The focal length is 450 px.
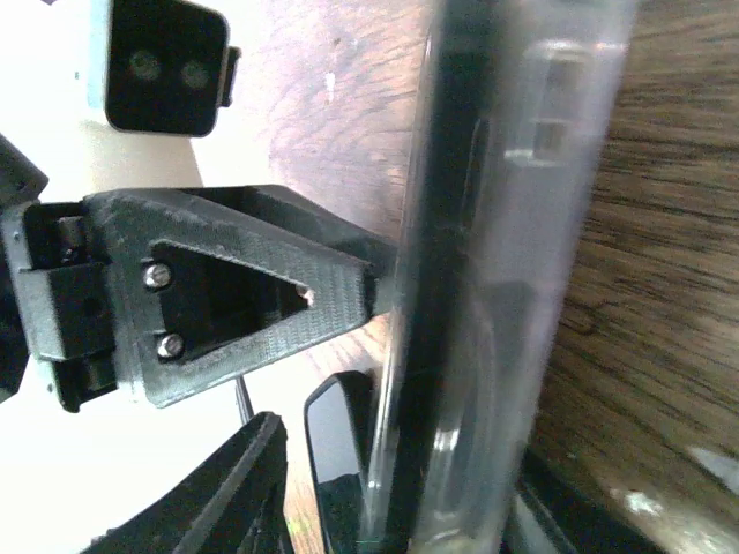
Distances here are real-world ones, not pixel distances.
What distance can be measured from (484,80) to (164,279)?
103 mm

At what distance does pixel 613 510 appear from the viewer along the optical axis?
0.078m

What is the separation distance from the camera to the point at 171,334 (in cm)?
13.5

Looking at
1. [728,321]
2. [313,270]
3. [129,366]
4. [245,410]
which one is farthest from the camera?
[245,410]

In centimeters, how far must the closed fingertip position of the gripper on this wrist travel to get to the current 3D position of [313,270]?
4.4

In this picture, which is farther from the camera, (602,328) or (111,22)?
(111,22)

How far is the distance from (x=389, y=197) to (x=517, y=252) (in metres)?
0.077

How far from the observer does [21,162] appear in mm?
180

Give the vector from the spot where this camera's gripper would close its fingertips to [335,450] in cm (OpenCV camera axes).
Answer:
(-1.5, 3.7, 9.0)

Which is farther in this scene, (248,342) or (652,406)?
(248,342)

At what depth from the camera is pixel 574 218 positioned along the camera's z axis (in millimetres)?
81

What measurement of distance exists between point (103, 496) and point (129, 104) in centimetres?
73.4

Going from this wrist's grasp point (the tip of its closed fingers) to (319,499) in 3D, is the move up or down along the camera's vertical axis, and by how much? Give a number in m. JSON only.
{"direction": "down", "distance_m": 0.068}

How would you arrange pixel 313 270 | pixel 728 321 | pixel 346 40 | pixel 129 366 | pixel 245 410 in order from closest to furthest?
pixel 728 321 → pixel 313 270 → pixel 129 366 → pixel 346 40 → pixel 245 410

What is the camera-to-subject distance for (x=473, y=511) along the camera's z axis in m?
0.087

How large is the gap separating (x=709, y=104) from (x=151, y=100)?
0.144 metres

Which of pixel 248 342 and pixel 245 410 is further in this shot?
pixel 245 410

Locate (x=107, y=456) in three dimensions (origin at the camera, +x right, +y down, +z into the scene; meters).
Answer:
(-0.385, 0.267, 0.662)

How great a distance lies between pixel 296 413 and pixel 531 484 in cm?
26.3

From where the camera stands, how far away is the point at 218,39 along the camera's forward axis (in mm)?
152

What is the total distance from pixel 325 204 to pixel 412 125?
0.305 feet

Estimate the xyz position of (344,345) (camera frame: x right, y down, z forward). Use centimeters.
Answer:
(-1.0, 3.1, 20.6)

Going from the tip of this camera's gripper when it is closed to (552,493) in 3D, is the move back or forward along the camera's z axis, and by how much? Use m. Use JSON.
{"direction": "back", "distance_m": 0.034}

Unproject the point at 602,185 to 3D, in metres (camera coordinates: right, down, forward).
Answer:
(0.040, -0.016, 0.077)

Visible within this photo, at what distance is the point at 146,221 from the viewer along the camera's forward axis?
0.125 metres

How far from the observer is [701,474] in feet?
0.211

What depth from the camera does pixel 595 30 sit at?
0.241 ft
